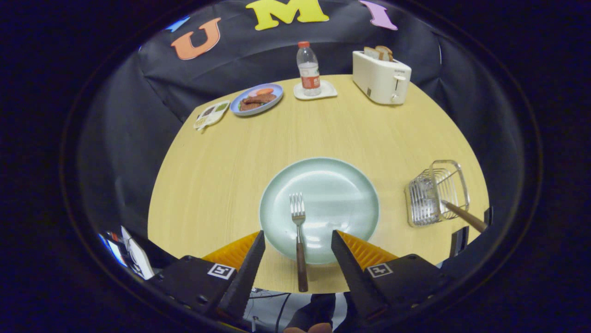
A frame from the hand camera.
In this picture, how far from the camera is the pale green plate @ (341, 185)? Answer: About 25.2 cm
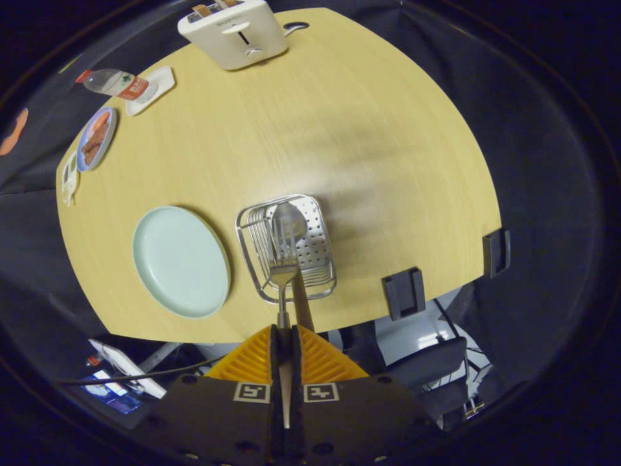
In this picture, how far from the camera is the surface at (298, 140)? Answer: About 25.1 cm
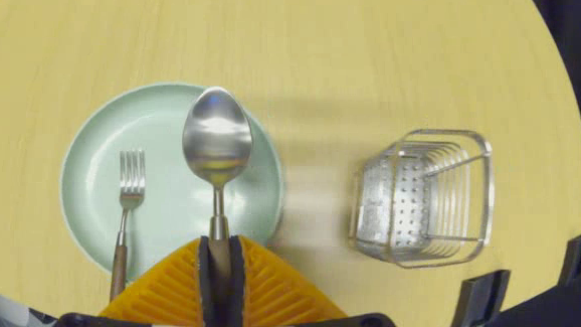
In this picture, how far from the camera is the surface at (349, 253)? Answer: About 27.1 cm
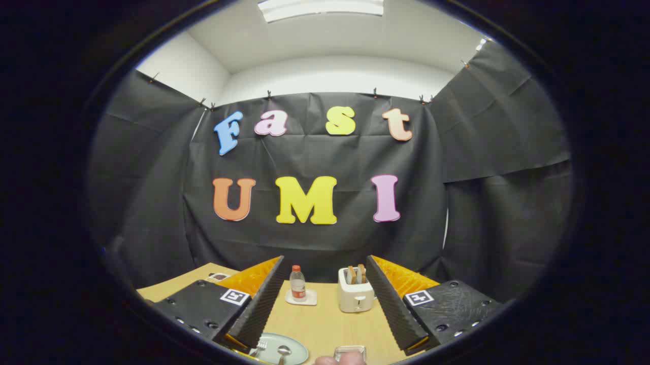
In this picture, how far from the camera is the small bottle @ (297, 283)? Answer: About 50.0 cm
